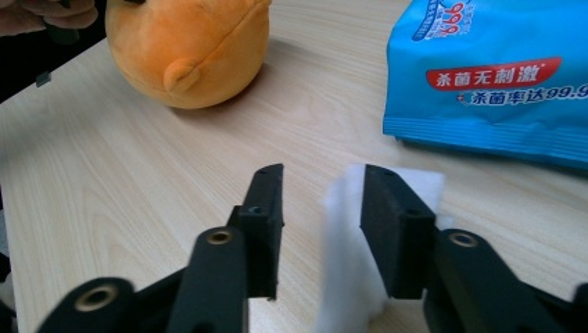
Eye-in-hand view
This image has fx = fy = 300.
point 201,172 depth value (metres) = 0.229
point 205,22 depth estimate (metres) = 0.217
distance from camera to point 372,154 (metres) = 0.191
point 65,22 or point 15,174 in front = point 65,22
point 207,186 distance from viewpoint (metres) = 0.217
